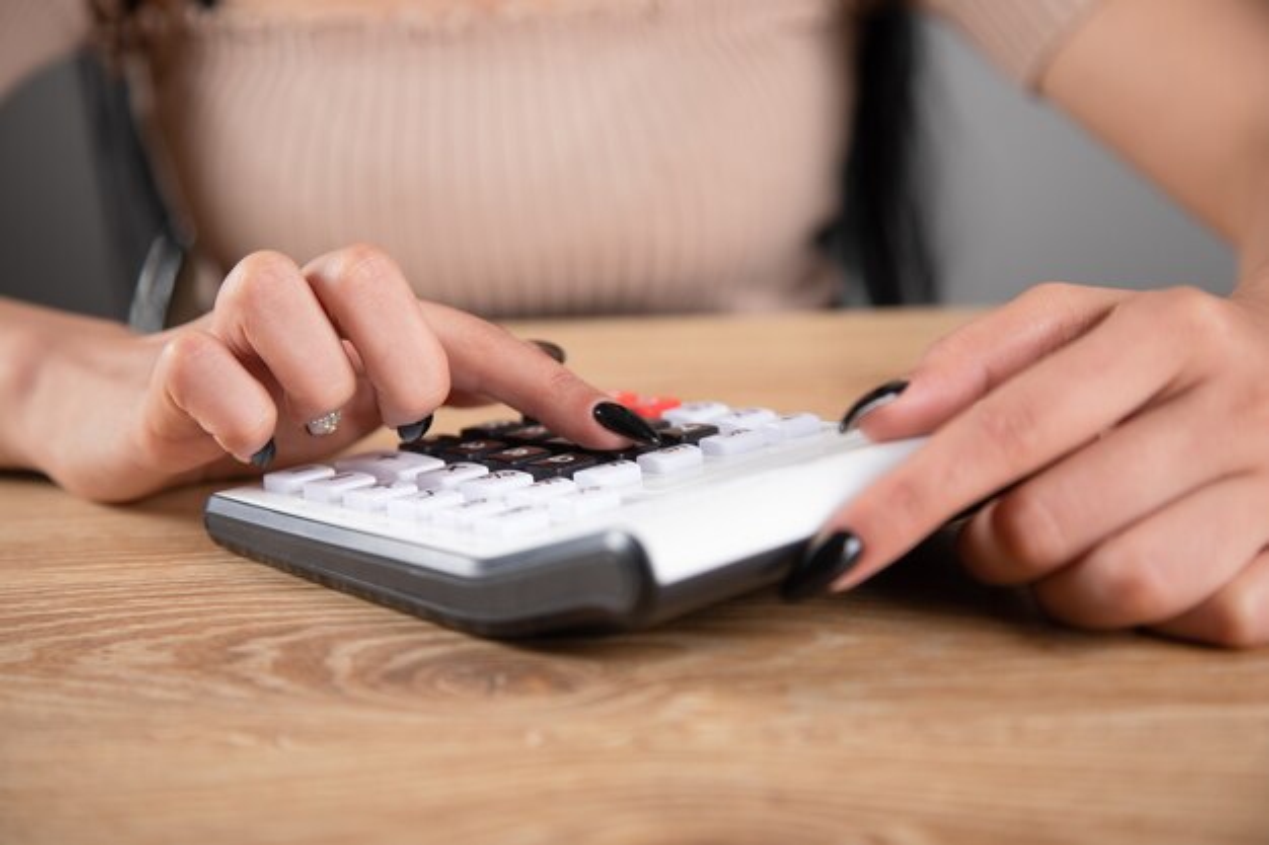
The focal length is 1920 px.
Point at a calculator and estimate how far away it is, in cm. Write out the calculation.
Location: (558, 515)
Edge pixels: (224, 546), (917, 442)
Span in the image = √((917 - 224)² + (546 - 442)²) = 701 px
Actual span ≈ 15.6 cm
Distance = focal length × actual span / span in the image = 1920 × 15.6 / 701 = 42.7 cm
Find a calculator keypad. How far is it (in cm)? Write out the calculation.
Location: (540, 467)
Edge pixels: (268, 491), (828, 426)
Span in the image = √((828 - 268)² + (491 - 426)²) = 564 px
Actual span ≈ 13.8 cm
Distance = focal length × actual span / span in the image = 1920 × 13.8 / 564 = 47.0 cm
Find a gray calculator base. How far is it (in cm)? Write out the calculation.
Location: (497, 586)
Edge pixels: (213, 538), (777, 578)
Span in the image = √((777 - 213)² + (578 - 538)²) = 565 px
Actual span ≈ 11.9 cm
Distance = focal length × actual span / span in the image = 1920 × 11.9 / 565 = 40.4 cm
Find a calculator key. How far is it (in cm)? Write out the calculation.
Location: (390, 465)
Edge pixels: (335, 465), (444, 465)
Span in the image = 444 - 335 = 109 px
Actual span ≈ 2.8 cm
Distance = focal length × actual span / span in the image = 1920 × 2.8 / 109 = 49.3 cm
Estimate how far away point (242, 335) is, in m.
0.497
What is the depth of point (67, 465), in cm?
58.2
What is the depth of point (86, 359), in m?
0.611
